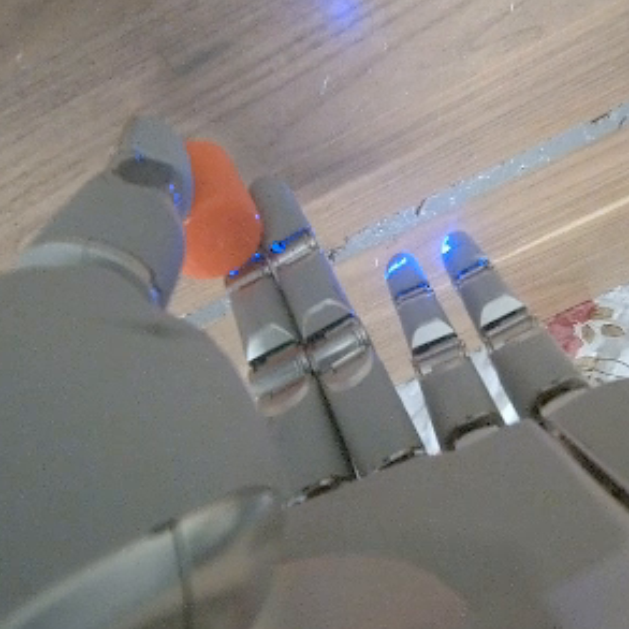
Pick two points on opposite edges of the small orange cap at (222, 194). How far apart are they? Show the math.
Actual size ~ 3.4 cm
Edges: (222, 149), (222, 275)
Size in the image = 275 - 149 = 126 px
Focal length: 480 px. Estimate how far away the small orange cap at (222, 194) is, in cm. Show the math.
Depth = focal length * actual size / size in the image = 480 * 3.4 / 126 = 13.0 cm
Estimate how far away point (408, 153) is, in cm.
24.2
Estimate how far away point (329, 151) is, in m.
0.23
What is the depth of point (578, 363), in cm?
47.1
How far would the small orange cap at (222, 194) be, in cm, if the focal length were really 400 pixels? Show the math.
Depth = focal length * actual size / size in the image = 400 * 3.4 / 126 = 10.8 cm
